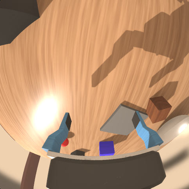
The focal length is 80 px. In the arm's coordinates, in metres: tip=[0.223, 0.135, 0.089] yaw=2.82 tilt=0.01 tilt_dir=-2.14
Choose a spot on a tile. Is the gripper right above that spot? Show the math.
Tile: pixel (121, 121)
Spot straight below the gripper: (101, 101)
Error right in the picture ≈ 0.045 m
Error up in the picture ≈ -0.049 m
Picture right, in the arm's axes = (cos(yaw), sin(yaw)) = (cos(2.82), sin(2.82)) = (-0.949, 0.316)
Picture up, in the arm's axes = (-sin(yaw), cos(yaw)) = (-0.316, -0.949)
Move = error right × picture right + error up × picture up = 0.045 × (-0.949, 0.316) + (-0.049) × (-0.316, -0.949) = (-0.027, 0.061) m
Goal = tip + move = (0.223, 0.135) + (-0.027, 0.061) = (0.196, 0.196) m
Distance to move = √((-0.027)² + 0.061²) = 0.067 m
Lined up (within 0.02 m)? 0.067 ≥ 0.02, so no
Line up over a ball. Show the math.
Ball: pixel (65, 143)
Spot straight below the gripper: (101, 101)
Error right in the picture ≈ -0.095 m
Error up in the picture ≈ -0.129 m
Picture right, in the arm's axes = (cos(yaw), sin(yaw)) = (cos(2.82), sin(2.82)) = (-0.949, 0.316)
Picture up, in the arm's axes = (-sin(yaw), cos(yaw)) = (-0.316, -0.949)
Move = error right × picture right + error up × picture up = -0.095 × (-0.949, 0.316) + (-0.129) × (-0.316, -0.949) = (0.131, 0.092) m
Goal = tip + move = (0.223, 0.135) + (0.131, 0.092) = (0.354, 0.227) m
Distance to move = √(0.131² + 0.092²) = 0.160 m
Lined up before moving (within 0.02 m)? 0.160 ≥ 0.02, so no
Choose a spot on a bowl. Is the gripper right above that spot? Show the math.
Bowl: pixel (174, 129)
Spot straight below the gripper: (101, 101)
Error right in the picture ≈ 0.317 m
Error up in the picture ≈ -0.155 m
Picture right, in the arm's axes = (cos(yaw), sin(yaw)) = (cos(2.82), sin(2.82)) = (-0.949, 0.316)
Picture up, in the arm's axes = (-sin(yaw), cos(yaw)) = (-0.316, -0.949)
Move = error right × picture right + error up × picture up = 0.317 × (-0.949, 0.316) + (-0.155) × (-0.316, -0.949) = (-0.252, 0.247) m
Goal = tip + move = (0.223, 0.135) + (-0.252, 0.247) = (-0.029, 0.382) m
Distance to move = √((-0.252)² + 0.247²) = 0.353 m
Lined up (within 0.02 m)? 0.353 ≥ 0.02, so no
